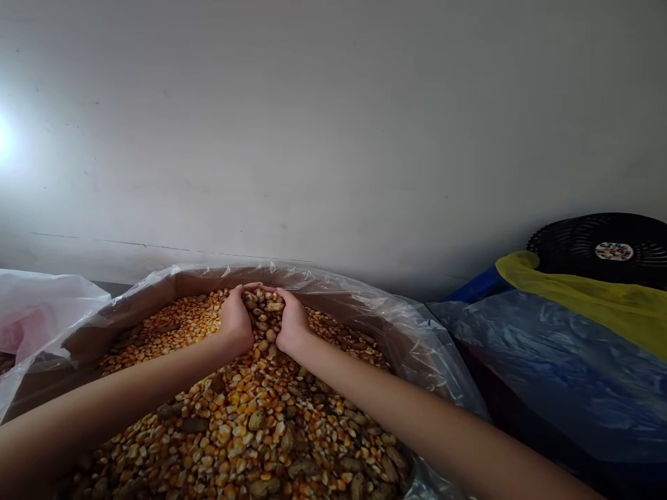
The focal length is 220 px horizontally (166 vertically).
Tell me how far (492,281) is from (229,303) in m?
0.449

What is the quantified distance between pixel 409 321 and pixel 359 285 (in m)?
0.095

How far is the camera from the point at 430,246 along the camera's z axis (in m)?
0.513

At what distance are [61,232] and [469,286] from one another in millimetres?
823

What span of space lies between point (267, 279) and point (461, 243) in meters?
0.383

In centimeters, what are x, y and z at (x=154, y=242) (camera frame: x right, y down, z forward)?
(-36.2, -2.1, 36.3)

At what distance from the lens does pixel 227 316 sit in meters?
0.261

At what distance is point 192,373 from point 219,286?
0.231 m

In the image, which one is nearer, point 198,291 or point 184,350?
point 184,350

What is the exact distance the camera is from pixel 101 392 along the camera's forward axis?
128 mm

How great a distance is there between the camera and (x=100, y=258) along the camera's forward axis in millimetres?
355

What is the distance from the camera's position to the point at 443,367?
1.090ft

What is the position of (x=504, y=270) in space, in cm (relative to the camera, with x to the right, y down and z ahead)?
(21.9, 3.8, 40.7)

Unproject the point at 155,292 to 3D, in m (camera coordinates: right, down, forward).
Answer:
(-0.285, 0.095, 0.287)

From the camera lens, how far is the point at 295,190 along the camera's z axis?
0.348 m

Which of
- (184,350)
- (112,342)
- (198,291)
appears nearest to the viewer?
(184,350)

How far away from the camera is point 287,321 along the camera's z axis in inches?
11.37

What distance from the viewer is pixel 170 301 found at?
33.8 cm

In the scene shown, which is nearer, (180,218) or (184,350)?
(184,350)

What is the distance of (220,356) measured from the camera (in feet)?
0.728

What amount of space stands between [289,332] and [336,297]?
0.551 ft

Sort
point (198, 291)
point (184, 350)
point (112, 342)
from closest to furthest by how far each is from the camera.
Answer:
point (184, 350), point (112, 342), point (198, 291)
